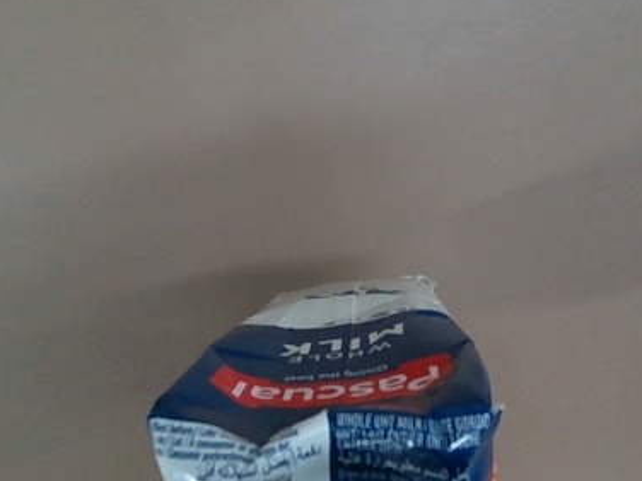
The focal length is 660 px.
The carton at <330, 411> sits 13.2 cm from the camera.
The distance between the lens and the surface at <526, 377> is 46.1 cm.
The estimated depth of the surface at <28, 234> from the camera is 45.3 cm.
